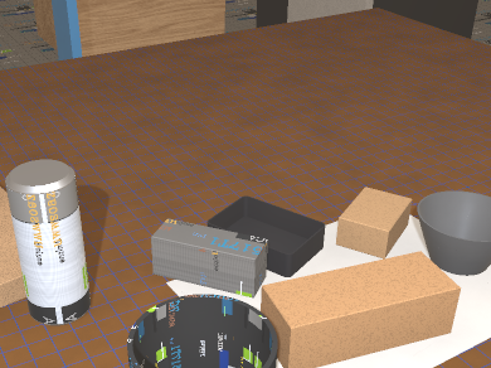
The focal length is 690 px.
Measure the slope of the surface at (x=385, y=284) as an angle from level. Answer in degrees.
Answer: 0 deg
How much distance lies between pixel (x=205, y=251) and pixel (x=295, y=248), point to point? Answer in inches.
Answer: 4.4 in
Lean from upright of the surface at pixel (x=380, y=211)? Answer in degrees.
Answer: 90 deg
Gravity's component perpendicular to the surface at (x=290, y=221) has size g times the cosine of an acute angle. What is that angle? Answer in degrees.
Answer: 90 deg
